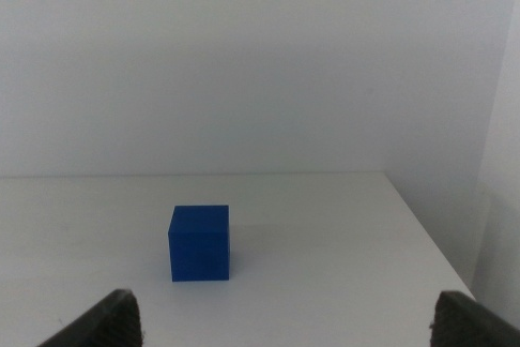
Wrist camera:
To grasp the blue cube, the gripper must open about 49mm.
